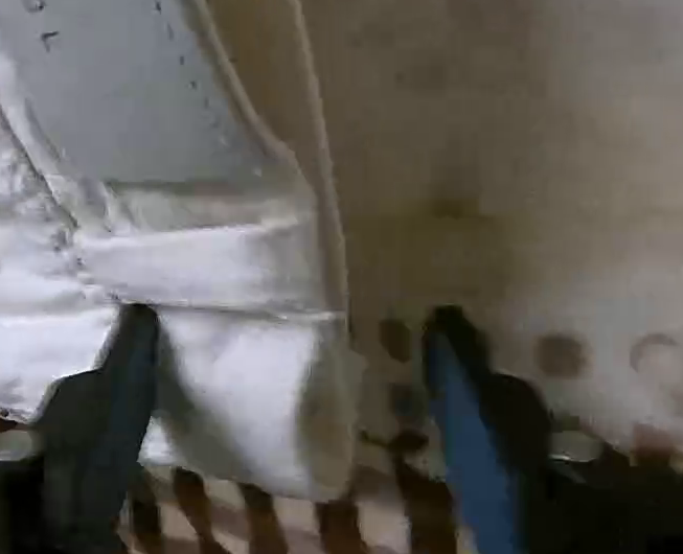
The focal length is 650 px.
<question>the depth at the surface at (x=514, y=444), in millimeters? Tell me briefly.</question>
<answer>The surface at (x=514, y=444) has a depth from the camera of 88 mm.</answer>
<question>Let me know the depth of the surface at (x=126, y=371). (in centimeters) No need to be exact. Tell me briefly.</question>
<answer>Relative to the camera, the surface at (x=126, y=371) sits at a depth of 10 cm.</answer>
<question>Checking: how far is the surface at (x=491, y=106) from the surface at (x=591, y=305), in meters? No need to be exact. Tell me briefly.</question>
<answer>The Euclidean distance from the surface at (x=491, y=106) to the surface at (x=591, y=305) measures 0.05 m.</answer>
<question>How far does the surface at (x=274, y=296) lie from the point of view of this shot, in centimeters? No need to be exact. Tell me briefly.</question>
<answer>Seen from the camera, the surface at (x=274, y=296) lies at a depth of 11 cm.</answer>
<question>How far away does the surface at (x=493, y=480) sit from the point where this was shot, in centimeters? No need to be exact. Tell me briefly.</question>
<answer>The estimated depth of the surface at (x=493, y=480) from the camera is 9 cm.</answer>
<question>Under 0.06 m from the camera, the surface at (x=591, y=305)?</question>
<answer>no</answer>
